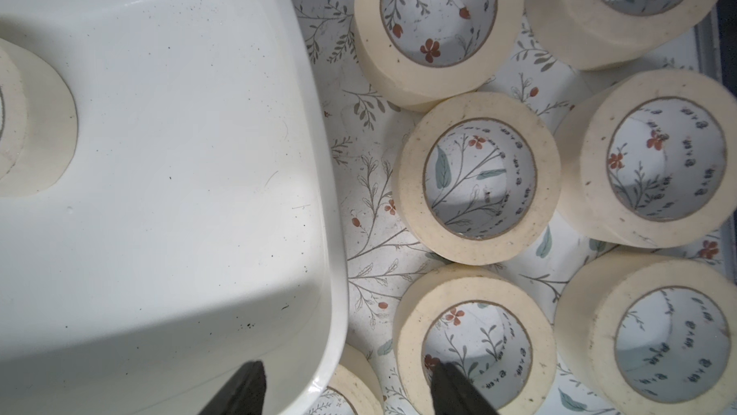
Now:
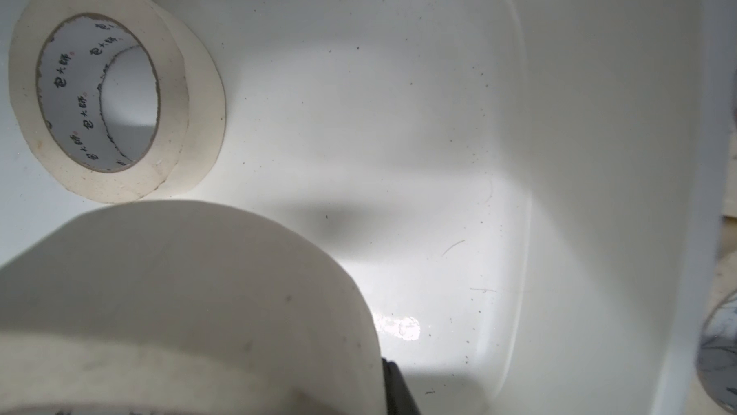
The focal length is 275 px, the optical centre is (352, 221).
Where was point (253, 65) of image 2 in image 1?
[94, 74]
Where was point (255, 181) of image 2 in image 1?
[109, 163]
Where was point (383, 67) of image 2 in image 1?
[190, 58]
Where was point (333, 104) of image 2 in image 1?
[159, 91]
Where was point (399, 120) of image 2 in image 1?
[209, 92]
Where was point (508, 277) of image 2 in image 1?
[316, 192]
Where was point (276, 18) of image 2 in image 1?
[106, 38]
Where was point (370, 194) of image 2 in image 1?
[200, 152]
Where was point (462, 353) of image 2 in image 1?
[301, 264]
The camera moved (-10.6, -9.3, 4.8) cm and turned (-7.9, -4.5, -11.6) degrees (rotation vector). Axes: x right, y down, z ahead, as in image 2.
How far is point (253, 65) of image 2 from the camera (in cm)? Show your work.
Match in image 1: (94, 74)
Lens distortion: small, but non-square pixels can throw off triangulation
Depth ~ 17.9 cm
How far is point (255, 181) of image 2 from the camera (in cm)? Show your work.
Match in image 1: (109, 163)
Lens distortion: small
With the camera's turn undone = (109, 163) rotated by (7.9, 4.5, 11.6) degrees = (154, 81)
Shift in x = 154 - 255 = -101 px
Pixels from centre = 154 - 352 = -198 px
Depth = (focal length * move right - pixels from centre * move ahead) / shift = (275 * (-10.6) - (-198) * 4.8) / (-101) = (-2915 - (-950.4)) / (-101) = -1964.6 / (-101) = 19.5 cm
